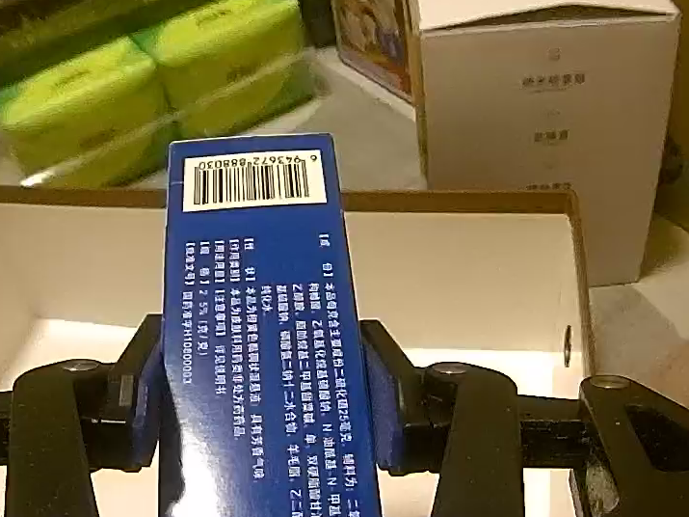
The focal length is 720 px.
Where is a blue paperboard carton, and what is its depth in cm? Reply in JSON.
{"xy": [267, 424], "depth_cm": 10.9}
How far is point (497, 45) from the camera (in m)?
0.324
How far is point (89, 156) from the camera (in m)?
0.557
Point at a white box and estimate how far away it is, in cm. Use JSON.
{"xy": [545, 37], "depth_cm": 31.7}
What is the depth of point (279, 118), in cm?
62.8
